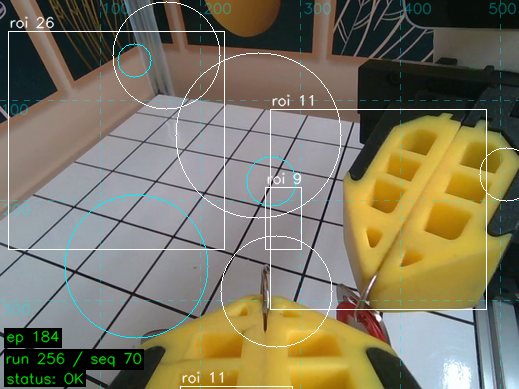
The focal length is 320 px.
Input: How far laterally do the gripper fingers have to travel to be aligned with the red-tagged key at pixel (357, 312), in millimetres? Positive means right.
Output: 29
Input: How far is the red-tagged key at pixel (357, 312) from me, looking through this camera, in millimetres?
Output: 98
